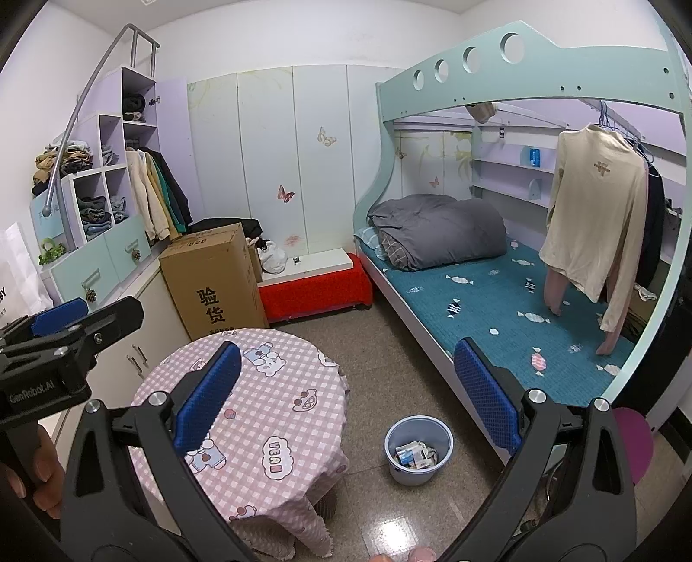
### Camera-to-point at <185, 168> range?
About 1.51 m from the camera.

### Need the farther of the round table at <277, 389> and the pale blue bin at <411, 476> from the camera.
The pale blue bin is farther.

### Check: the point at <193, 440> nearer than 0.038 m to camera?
no

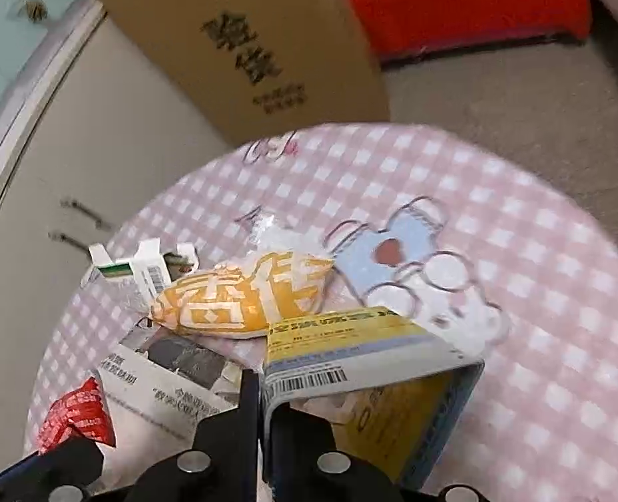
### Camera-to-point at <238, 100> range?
About 1.04 m from the camera.

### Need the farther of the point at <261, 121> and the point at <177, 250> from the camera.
The point at <261, 121> is farther.

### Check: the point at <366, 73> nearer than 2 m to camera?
yes

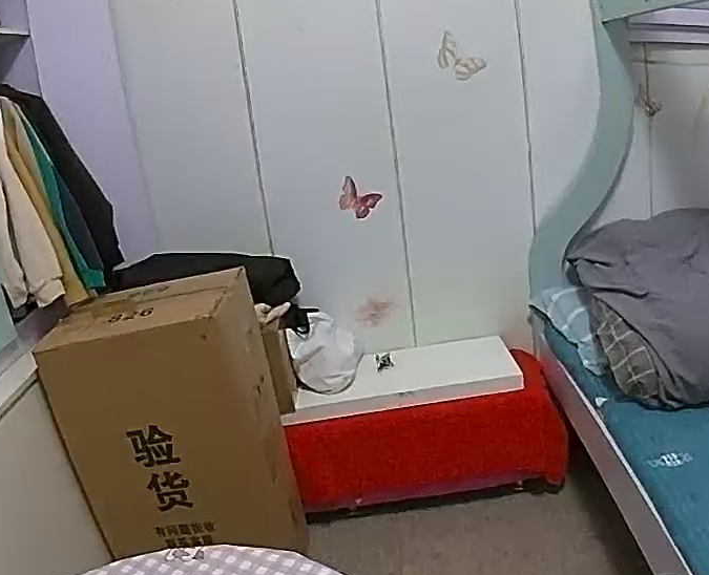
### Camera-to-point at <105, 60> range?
About 1.70 m from the camera.

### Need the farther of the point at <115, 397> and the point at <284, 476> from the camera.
The point at <284, 476> is farther.

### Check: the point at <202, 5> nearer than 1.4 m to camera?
no

